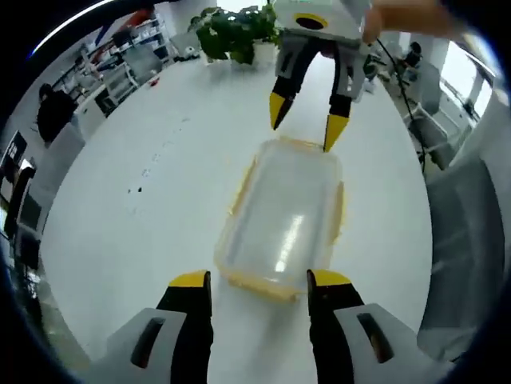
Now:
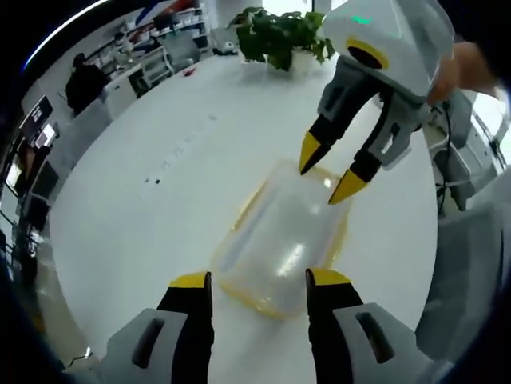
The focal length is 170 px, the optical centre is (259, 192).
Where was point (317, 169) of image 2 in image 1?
[299, 142]
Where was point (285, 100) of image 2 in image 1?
[254, 90]
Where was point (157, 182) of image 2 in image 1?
[140, 189]
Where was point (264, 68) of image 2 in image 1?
[228, 65]
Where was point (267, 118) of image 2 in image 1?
[241, 108]
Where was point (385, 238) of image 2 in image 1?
[379, 195]
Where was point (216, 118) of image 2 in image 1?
[190, 117]
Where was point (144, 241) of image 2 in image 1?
[140, 250]
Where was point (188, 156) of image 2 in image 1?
[169, 157]
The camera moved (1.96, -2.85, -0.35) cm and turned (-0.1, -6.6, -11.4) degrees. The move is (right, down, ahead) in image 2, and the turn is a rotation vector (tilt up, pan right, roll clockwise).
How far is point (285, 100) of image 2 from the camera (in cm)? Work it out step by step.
In image 1: (254, 90)
Lens distortion: too large to triangulate
Depth by eye ~ 42.0 cm
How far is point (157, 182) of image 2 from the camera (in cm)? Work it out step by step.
In image 1: (140, 189)
Lens distortion: too large to triangulate
Depth by eye ~ 30.3 cm
